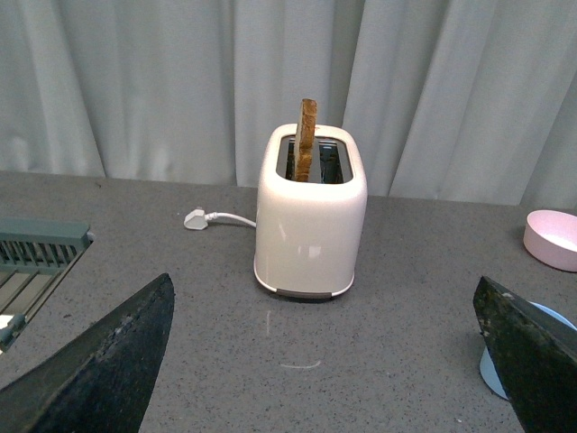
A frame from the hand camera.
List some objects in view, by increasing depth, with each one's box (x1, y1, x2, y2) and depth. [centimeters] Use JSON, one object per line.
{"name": "brown bread slice", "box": [293, 99, 316, 182], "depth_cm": 38.5}
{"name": "white toaster", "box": [253, 124, 367, 299], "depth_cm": 41.4}
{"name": "gray dish rack", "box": [0, 218, 91, 352], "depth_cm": 59.1}
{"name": "white power plug", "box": [184, 207, 256, 230], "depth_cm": 59.7}
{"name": "pink bowl", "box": [524, 210, 577, 272], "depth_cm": 62.1}

